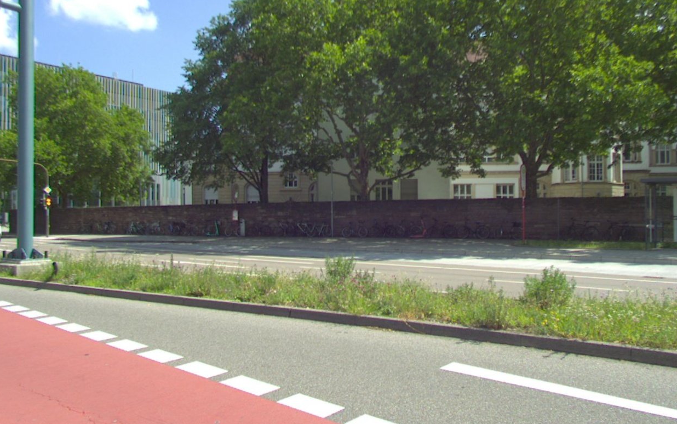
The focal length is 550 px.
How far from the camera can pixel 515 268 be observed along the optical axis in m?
17.2

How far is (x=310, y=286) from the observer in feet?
27.1

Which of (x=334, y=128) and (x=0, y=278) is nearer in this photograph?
(x=0, y=278)

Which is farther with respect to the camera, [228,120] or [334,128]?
[334,128]

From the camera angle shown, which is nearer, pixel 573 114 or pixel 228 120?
pixel 573 114

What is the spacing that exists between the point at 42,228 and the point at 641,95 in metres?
50.3

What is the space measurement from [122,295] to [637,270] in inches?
548

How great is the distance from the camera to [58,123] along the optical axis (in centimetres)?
5043

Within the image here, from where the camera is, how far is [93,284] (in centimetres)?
985

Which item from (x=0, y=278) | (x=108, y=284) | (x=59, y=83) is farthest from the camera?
(x=59, y=83)

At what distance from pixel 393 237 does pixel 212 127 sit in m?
12.8

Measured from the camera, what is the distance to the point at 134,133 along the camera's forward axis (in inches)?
2094

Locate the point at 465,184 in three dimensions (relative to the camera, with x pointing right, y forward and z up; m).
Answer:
(13.52, 58.50, 2.93)

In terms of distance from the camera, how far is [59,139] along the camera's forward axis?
48.3m

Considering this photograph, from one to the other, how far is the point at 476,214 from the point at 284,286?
22807 millimetres

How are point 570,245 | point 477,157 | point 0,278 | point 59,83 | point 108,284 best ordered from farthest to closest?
1. point 59,83
2. point 477,157
3. point 570,245
4. point 0,278
5. point 108,284

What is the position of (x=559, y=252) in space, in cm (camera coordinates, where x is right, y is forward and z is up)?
(829, 2066, -145)

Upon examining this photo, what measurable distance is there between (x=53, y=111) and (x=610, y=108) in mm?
46397

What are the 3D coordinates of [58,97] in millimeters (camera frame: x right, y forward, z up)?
(-26379, 50988, 10502)

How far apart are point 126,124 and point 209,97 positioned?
2418 centimetres

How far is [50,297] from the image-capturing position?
9.42 m

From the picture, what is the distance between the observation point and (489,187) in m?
58.4

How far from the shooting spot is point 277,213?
119 feet
